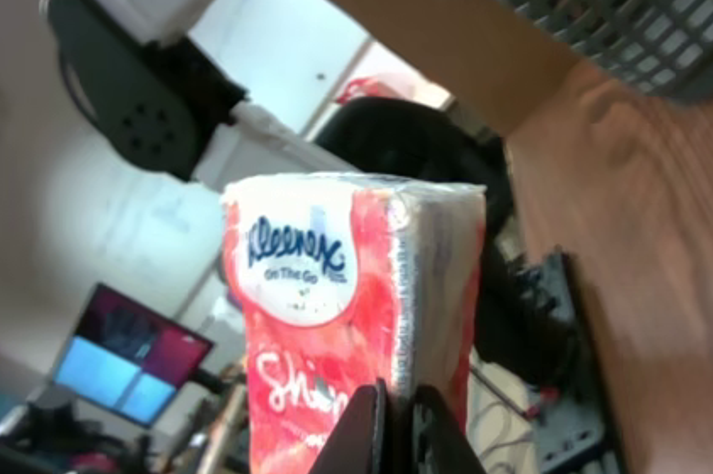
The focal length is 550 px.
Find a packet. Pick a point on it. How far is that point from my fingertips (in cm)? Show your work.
Where the fingertips would meet: at (398, 412), depth ≈ 9.5 cm
Packet: at (354, 246), depth ≈ 9.7 cm
Forward = object depth − fingertip depth = 9.7 − 9.5 = 0.2 cm
Right of the fingertips ≈ -0.8 cm
Down from the fingertips ≈ -2.9 cm
Distance = √(forward² + right² + down²) = √(0.2² + (-0.8)² + (-2.9)²) = 3.0 cm
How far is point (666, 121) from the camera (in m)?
0.583
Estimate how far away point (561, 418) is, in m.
0.433
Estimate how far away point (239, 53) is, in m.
2.676
